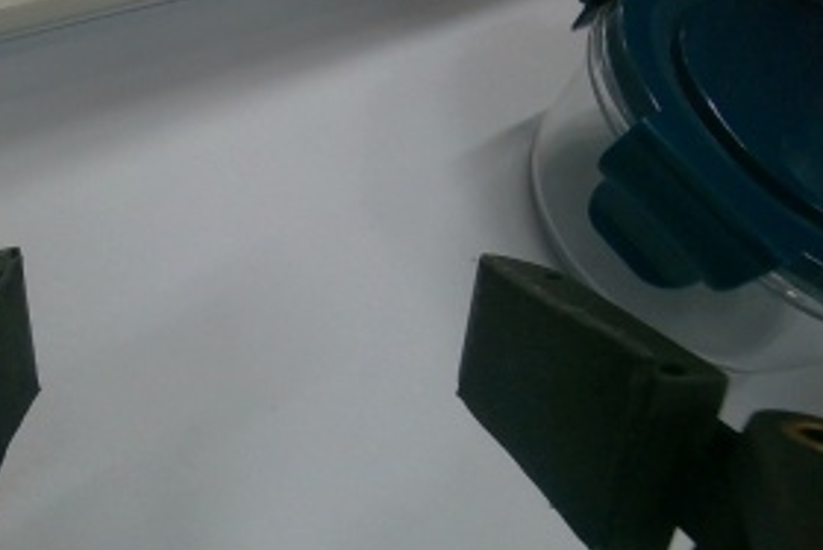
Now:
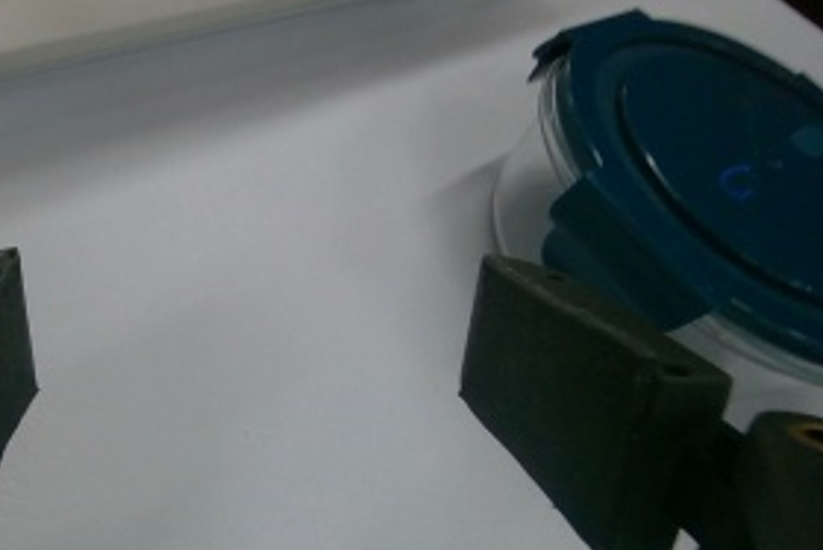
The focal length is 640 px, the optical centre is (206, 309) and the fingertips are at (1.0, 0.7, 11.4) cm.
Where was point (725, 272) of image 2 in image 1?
[796, 225]
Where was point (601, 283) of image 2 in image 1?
[654, 240]
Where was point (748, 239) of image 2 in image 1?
[821, 188]
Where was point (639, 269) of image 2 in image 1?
[699, 222]
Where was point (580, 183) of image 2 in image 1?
[635, 130]
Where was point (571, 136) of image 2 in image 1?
[624, 82]
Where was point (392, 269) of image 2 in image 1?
[424, 235]
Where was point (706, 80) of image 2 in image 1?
[773, 20]
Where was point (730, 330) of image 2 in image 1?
[799, 287]
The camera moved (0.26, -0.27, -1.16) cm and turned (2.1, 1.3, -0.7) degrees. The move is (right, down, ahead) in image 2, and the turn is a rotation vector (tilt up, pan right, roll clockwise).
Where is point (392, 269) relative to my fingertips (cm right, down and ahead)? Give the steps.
Same point in image 1: (424, 235)
Lens distortion: small
Without the rotation = (424, 235) rotated by (-2.1, -1.3, 0.7) degrees = (408, 262)
Shift in x = 408 − 392 = 16 px
Pixels from centre = 408 − 206 = 202 px
Depth = (focal length × move right − pixels from centre × move ahead) / shift = (640 × 0.26 − 202 × (-1.16)) / 16 = (166.4 − (-234.32)) / 16 = 400.72 / 16 = 25.0 cm
Right of the camera = (x − centre x) × depth / focal length = (392 − 206) × 25.0 / 640 = 7.3 cm
Down from the camera = (y − centre y) × depth / focal length = (269 − 309) × 25.0 / 640 = -1.6 cm
Offset = (right, down, depth) − fingertips = (7.3, -1.6, 25.0) − (1.0, 0.7, 11.4) = (6.3, -2.3, 13.6) cm
If I closed now, would that point be between the fingertips? no
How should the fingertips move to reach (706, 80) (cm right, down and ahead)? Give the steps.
Same point in image 1: (773, 20)
Lens distortion: small
Without the rotation = (773, 20) rotated by (-2.1, -1.3, 0.7) degrees = (742, 60)
Shift in x = 742 − 706 = 36 px
Pixels from centre = 742 − 206 = 536 px
Depth = (focal length × move right − pixels from centre × move ahead) / shift = (640 × 0.26 − 536 × (-1.16)) / 36 = (166.4 − (-621.76)) / 36 = 788.16 / 36 = 21.9 cm
Right of the camera ≈ 17.3 cm
Down from the camera ≈ -7.9 cm
Offset = (right, down, depth) − fingertips = (17.3, -7.9, 21.9) − (1.0, 0.7, 11.4) = (16.3, -8.6, 10.5) cm
If I closed now, would that point be between the fingertips? no
